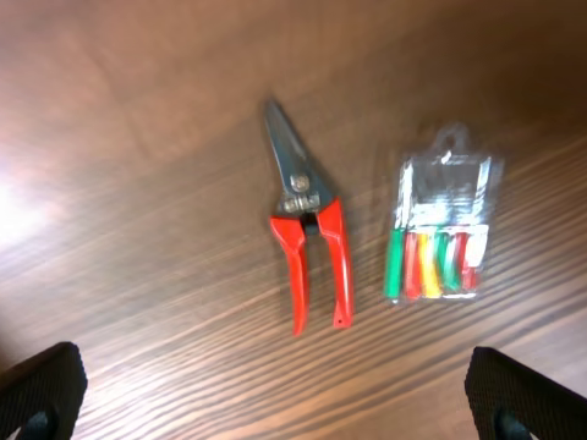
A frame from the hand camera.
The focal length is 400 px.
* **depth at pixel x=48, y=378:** 0.078 m
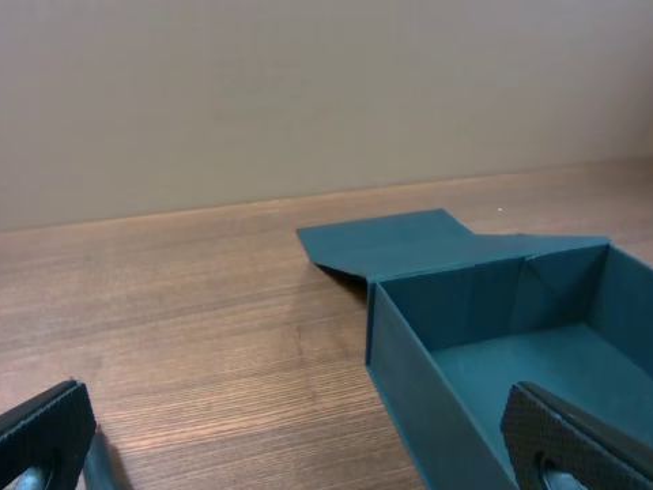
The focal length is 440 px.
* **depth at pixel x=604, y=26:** 0.635 m
